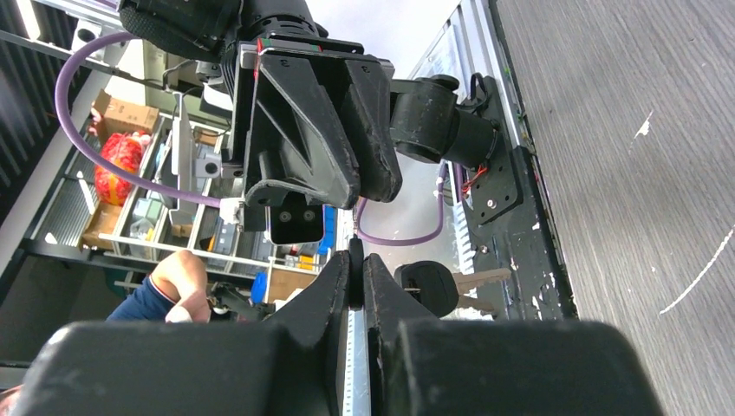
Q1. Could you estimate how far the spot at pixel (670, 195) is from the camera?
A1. About 0.269m.

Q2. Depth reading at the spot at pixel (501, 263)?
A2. About 0.408m.

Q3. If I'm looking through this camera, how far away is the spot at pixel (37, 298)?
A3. About 3.402m.

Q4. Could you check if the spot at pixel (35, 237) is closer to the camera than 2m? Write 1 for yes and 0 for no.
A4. 0

